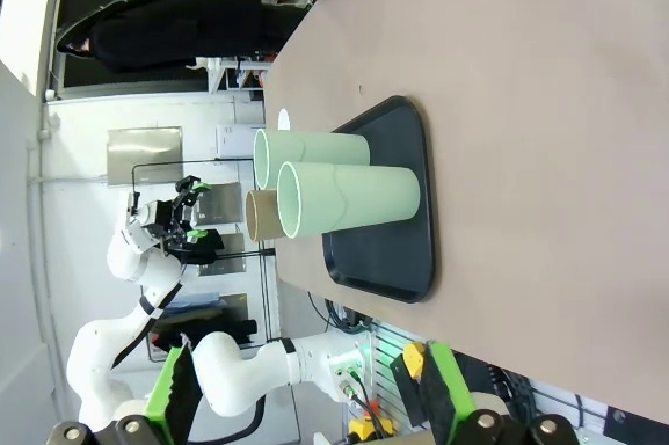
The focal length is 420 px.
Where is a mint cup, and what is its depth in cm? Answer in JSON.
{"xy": [322, 197], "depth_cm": 44.4}
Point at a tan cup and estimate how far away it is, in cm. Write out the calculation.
Position in the image: (263, 219)
Edge pixels: (258, 191), (267, 239)
Size in pixels = sqrt((267 - 258)^2 + (239 - 191)^2) = 49 px
Real size: about 7.8 cm
Distance = focal length * real size / size in pixels = 420 * 7.8 / 49 = 66.9 cm
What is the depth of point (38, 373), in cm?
334.4
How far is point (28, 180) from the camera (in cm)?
340.2
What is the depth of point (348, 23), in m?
0.62
